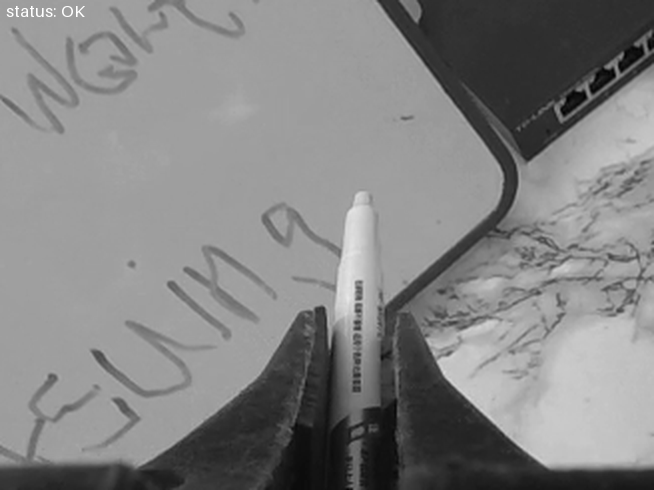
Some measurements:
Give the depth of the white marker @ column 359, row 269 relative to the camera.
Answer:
16.4 cm
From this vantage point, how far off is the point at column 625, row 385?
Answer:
26.3 cm
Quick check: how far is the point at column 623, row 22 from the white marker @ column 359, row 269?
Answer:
19.9 cm
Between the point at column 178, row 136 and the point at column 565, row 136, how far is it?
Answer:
16.0 cm
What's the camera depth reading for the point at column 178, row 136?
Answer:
25.0 cm
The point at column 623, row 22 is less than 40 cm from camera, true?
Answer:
yes
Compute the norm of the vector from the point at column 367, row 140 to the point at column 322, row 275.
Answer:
5.2 cm
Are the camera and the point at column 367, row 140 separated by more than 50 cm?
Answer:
no
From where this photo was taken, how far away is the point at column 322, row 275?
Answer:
28.3 cm
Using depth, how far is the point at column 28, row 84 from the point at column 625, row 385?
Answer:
21.4 cm
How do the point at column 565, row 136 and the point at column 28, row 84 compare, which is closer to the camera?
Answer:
the point at column 28, row 84
